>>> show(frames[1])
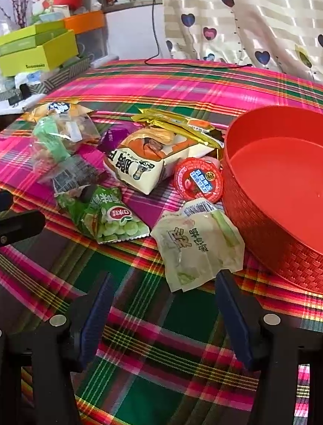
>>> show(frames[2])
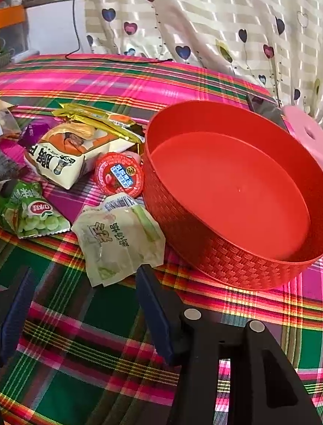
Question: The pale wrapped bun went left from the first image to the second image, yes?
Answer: Yes.

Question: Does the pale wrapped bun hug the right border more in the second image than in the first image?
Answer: No.

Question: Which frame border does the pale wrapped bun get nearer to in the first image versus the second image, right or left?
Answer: Right.

